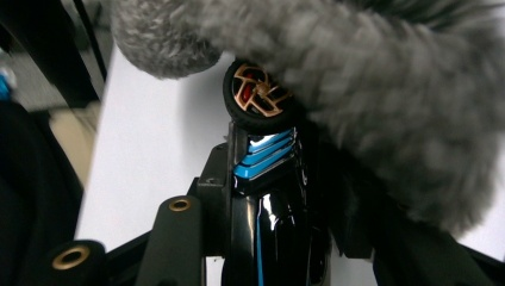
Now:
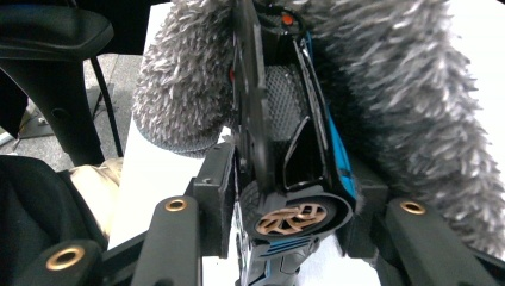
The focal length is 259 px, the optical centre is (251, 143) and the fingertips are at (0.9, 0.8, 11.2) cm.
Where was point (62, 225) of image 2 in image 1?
[38, 185]
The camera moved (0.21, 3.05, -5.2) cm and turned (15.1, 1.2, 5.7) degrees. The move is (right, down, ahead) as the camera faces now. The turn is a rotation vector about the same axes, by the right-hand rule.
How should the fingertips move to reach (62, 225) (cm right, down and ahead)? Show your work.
Match in image 1: (38, 185)
Lens distortion: small
With the camera's turn undone = (38, 185) rotated by (-15.1, -1.2, -5.7) degrees = (17, 286)
Shift in y = 286 - 225 = 61 px
Pixels from centre = 286 - 143 = 143 px
Depth = (focal length · move down - pixels from centre · move ahead) / shift = (259 · 3.05 - 143 · (-5.2)) / 61 = (789.95 - (-743.6)) / 61 = 1533.55 / 61 = 25.1 cm
Right of the camera ≈ -18.5 cm
Down from the camera ≈ 8.0 cm
Offset = (right, down, depth) - fingertips = (-18.5, 8.0, 25.1) - (0.9, 0.8, 11.2) = (-19.4, 7.2, 13.9) cm
Between the fingers? no
